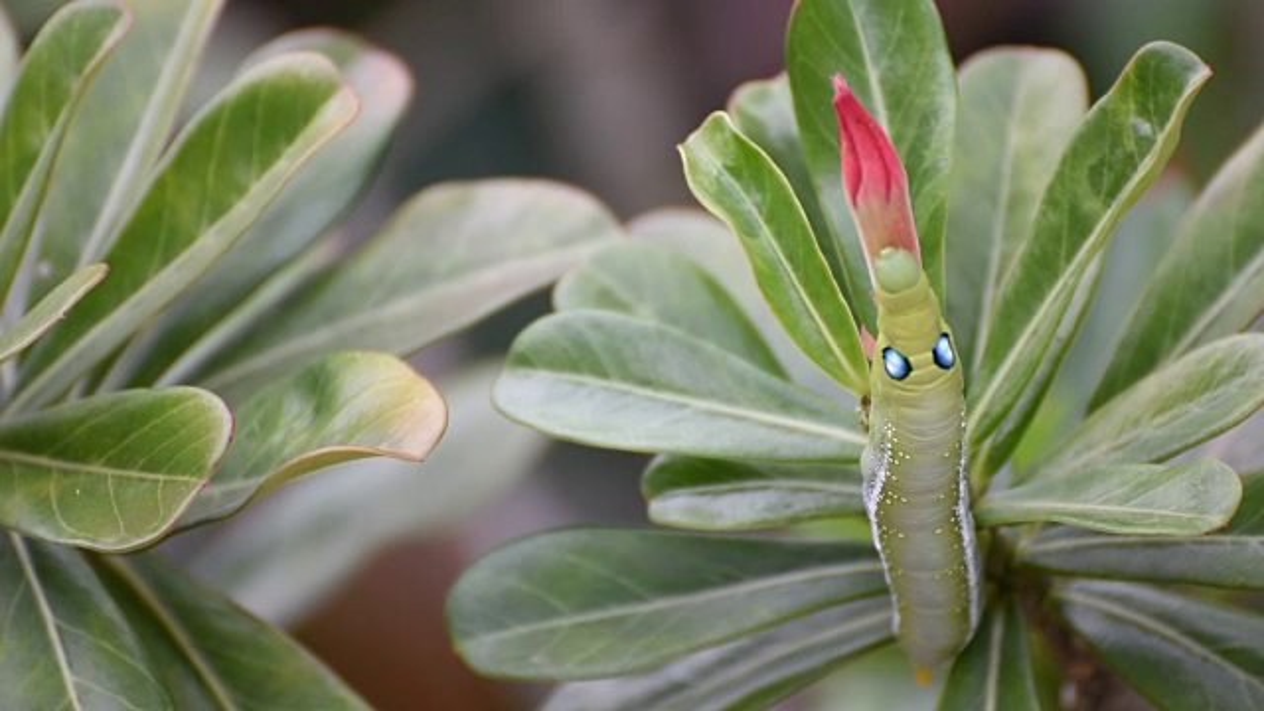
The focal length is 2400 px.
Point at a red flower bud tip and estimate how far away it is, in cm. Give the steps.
Position in the image: (873, 178)
Edge pixels: (840, 76), (919, 261)
Apparent size = √((919 - 840)² + (261 - 76)²) = 201 px
Actual size ≈ 2.7 cm
Distance from the camera = focal length × actual size / apparent size = 2400 × 2.7 / 201 = 32.2 cm
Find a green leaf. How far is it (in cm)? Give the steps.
Position in the image: (638, 597)
Edge pixels: (449, 621), (879, 569)
Apparent size = √((879 - 449)² + (621 - 569)²) = 433 px
Actual size ≈ 7.6 cm
Distance from the camera = focal length × actual size / apparent size = 2400 × 7.6 / 433 = 42.1 cm
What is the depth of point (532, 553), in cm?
42.6
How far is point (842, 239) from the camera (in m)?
0.408
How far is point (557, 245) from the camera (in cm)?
47.7
